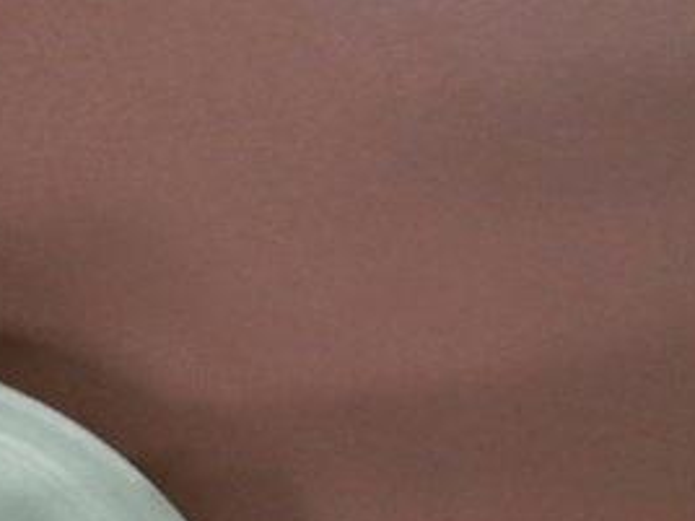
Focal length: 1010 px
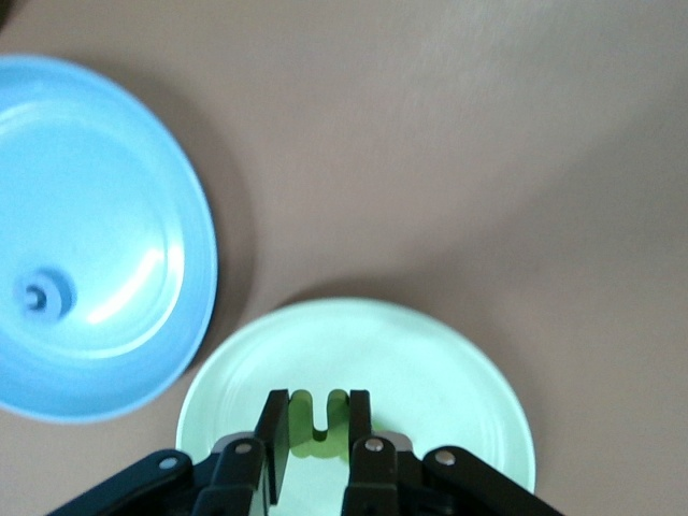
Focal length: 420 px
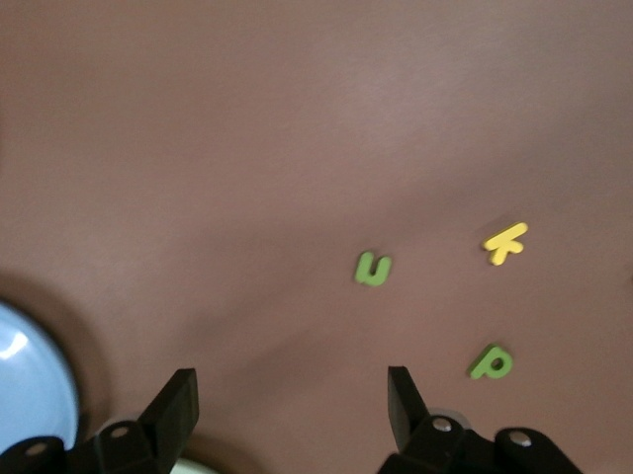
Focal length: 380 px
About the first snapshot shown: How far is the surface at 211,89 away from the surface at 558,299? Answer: 9.7 centimeters
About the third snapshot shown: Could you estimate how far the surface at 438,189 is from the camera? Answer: 29.4 centimeters
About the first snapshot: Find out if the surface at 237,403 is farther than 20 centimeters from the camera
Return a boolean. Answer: true
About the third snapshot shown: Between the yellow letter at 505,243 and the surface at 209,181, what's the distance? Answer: 23.3 centimeters
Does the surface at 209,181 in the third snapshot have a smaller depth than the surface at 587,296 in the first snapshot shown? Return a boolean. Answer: false
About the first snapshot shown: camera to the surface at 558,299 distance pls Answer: 25.2 centimeters
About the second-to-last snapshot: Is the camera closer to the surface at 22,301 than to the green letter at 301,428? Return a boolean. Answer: false
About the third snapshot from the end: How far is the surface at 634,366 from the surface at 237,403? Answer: 9.6 centimeters
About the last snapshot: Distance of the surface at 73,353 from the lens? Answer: 31.4 centimeters
